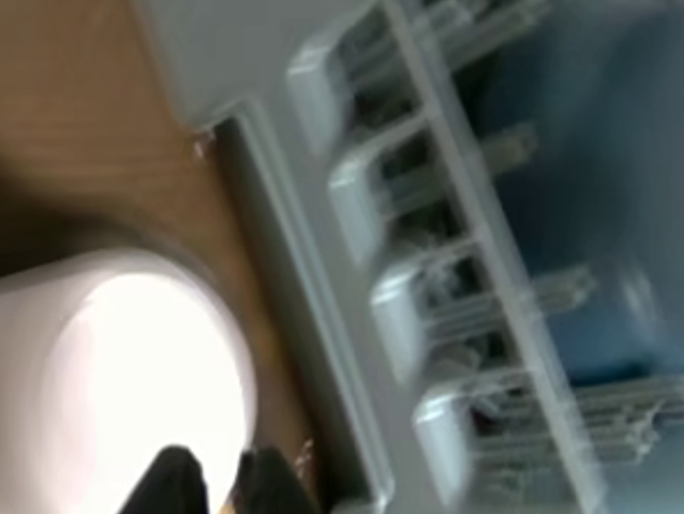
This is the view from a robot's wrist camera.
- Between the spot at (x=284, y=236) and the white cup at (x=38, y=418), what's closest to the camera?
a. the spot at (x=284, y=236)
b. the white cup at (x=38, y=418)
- b. the white cup at (x=38, y=418)
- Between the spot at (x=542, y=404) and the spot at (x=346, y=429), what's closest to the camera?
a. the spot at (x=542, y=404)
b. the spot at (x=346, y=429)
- a. the spot at (x=542, y=404)
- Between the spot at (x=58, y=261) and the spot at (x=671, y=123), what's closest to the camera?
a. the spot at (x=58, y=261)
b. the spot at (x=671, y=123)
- a. the spot at (x=58, y=261)
